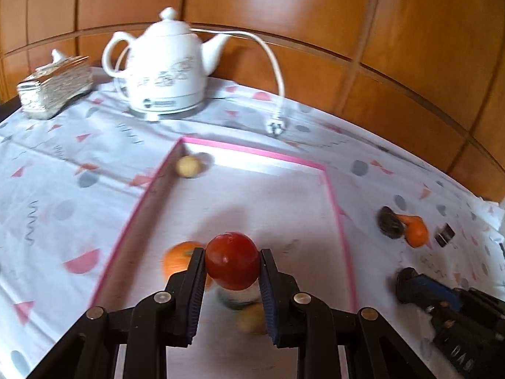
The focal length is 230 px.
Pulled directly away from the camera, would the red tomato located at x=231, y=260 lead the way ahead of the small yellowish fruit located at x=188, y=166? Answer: no
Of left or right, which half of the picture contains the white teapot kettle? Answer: left
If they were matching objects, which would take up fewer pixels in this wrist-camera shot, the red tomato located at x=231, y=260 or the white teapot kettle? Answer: the white teapot kettle
